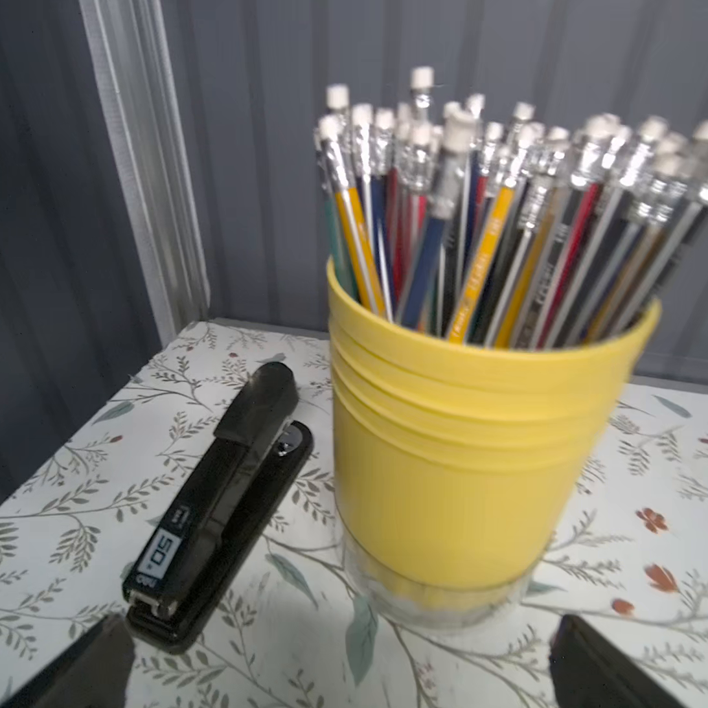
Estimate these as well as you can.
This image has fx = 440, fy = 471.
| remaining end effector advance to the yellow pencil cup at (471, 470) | 50 mm |
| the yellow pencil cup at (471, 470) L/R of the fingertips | right |
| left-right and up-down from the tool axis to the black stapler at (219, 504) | 61 mm left / 61 mm down |
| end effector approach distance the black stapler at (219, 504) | 109 mm |
